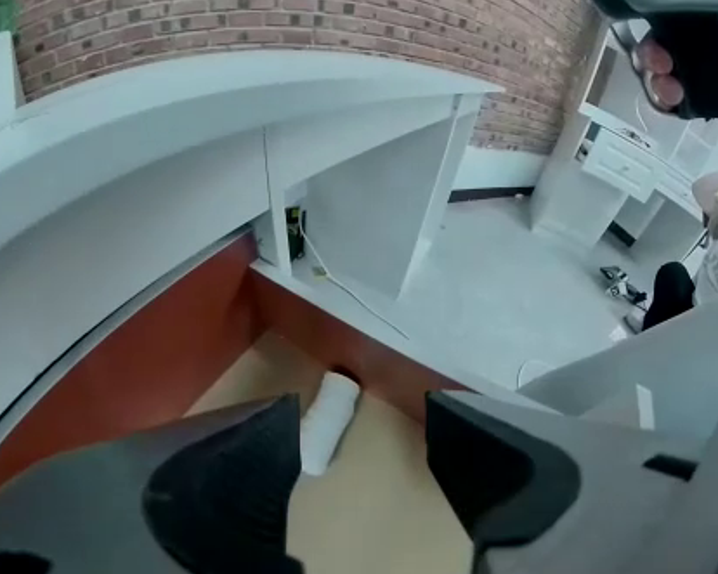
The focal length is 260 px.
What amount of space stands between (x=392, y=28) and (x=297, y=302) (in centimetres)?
119.7

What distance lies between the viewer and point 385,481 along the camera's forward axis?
19.8 centimetres

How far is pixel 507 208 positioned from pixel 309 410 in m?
1.907

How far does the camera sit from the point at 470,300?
3.414 ft

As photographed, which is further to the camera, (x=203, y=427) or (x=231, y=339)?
(x=231, y=339)

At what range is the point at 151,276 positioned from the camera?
0.376ft

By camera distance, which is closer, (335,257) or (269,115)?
(269,115)

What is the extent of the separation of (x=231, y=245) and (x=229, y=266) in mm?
18

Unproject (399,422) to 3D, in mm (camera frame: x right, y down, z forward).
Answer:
(38, 129, 234)

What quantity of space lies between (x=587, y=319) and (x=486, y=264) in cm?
57.7

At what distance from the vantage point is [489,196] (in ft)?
5.662

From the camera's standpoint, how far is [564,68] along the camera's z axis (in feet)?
3.708

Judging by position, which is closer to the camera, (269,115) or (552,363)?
(269,115)

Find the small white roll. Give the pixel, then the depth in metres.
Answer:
(330, 420), 0.213 metres

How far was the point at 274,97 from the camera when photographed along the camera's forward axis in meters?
0.066

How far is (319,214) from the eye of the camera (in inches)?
35.62

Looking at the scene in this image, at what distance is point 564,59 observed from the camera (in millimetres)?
1079

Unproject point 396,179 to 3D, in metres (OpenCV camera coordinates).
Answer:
(0.103, -0.298, 0.685)
